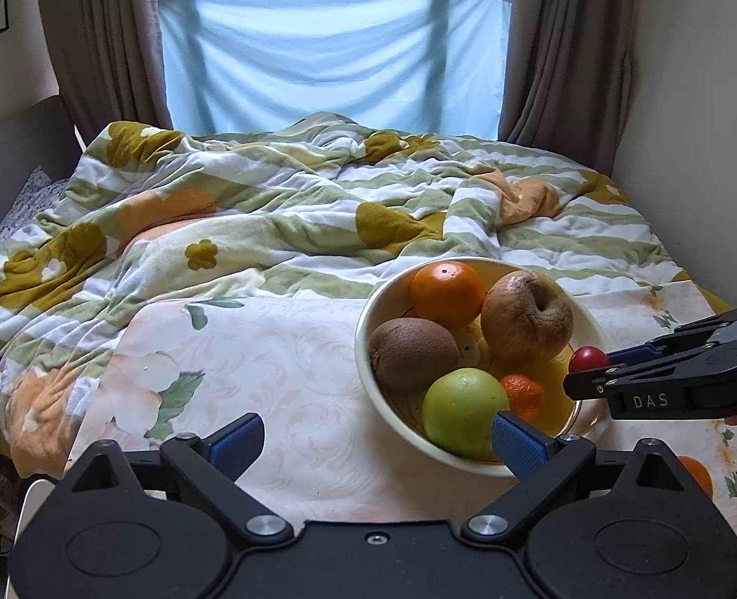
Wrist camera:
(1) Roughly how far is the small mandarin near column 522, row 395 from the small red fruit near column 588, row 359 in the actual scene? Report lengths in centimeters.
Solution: 4.9 centimeters
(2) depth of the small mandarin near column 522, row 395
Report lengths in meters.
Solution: 0.220 meters
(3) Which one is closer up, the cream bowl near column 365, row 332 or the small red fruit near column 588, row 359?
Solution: The small red fruit
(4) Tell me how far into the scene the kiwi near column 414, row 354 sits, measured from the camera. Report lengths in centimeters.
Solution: 23.8 centimeters
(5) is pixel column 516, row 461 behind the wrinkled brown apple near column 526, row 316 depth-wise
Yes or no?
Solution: No
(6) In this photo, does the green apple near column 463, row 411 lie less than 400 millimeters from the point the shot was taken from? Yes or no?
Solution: Yes
